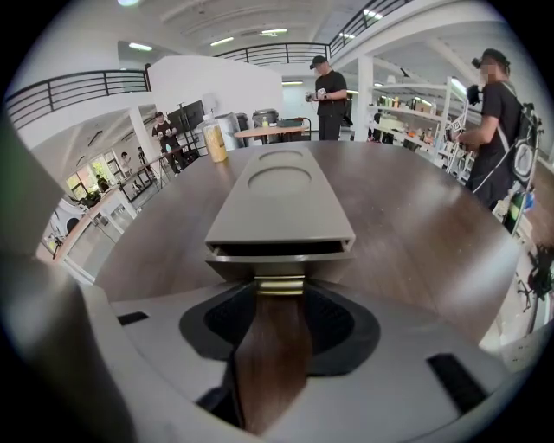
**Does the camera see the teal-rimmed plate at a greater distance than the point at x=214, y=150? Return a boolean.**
not found

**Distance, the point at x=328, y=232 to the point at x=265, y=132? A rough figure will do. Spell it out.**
one thousand five hundred twenty-eight millimetres

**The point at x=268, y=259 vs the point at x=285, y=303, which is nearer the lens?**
the point at x=268, y=259

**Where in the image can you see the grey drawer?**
x=279, y=266

